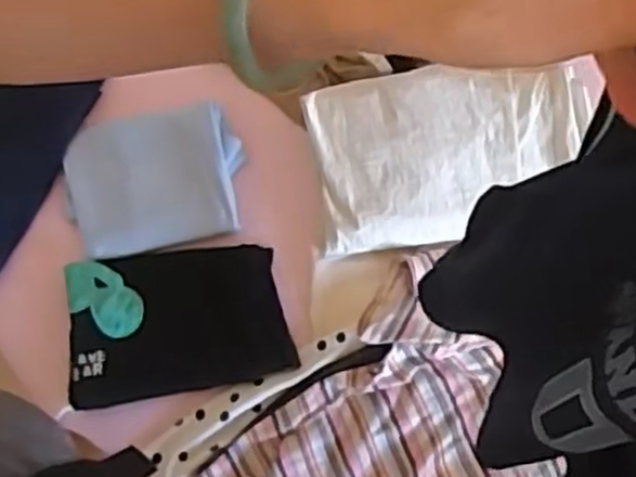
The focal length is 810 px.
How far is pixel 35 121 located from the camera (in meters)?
1.00

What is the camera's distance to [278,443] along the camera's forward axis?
2.902 ft

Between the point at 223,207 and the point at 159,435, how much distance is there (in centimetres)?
26.9

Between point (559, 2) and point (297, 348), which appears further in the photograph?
point (297, 348)

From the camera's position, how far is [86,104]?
985 mm

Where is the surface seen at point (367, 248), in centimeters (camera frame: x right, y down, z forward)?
(5.8, 1.2, 93.7)

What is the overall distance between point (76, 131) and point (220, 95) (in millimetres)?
179

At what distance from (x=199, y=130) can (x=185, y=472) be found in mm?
393

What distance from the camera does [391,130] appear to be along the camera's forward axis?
938mm

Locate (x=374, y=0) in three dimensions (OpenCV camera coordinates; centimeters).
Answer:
(1.8, -7.8, 26.7)

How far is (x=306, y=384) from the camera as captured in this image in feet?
2.96

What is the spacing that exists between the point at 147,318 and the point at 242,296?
11.0cm

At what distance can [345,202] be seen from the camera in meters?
0.92

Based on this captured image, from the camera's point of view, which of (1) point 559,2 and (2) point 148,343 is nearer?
(1) point 559,2

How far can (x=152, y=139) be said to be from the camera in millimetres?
971

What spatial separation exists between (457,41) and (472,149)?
2.207ft

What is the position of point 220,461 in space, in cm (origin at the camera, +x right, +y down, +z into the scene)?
(-10.6, 24.2, 88.0)

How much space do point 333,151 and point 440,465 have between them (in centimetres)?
36.9

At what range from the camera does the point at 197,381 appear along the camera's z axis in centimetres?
90.9

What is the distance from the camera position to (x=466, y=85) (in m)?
0.94
